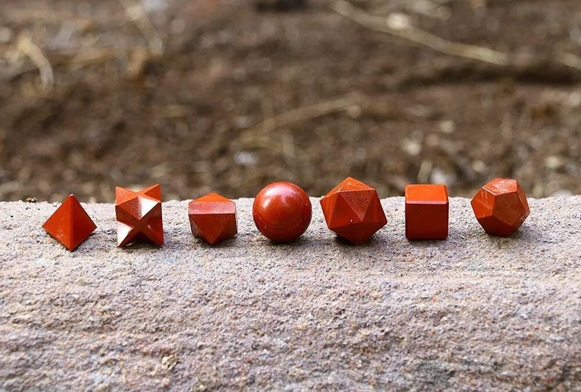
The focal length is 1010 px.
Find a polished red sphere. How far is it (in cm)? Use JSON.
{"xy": [282, 211], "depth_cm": 35.2}
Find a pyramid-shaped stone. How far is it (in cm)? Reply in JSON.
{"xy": [70, 224], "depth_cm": 35.7}
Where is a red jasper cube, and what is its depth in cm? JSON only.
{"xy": [426, 211], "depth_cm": 35.8}
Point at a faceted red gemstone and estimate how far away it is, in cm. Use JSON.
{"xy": [353, 210], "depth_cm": 35.1}
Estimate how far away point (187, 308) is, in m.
0.333
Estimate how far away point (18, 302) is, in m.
0.332
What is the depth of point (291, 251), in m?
0.361
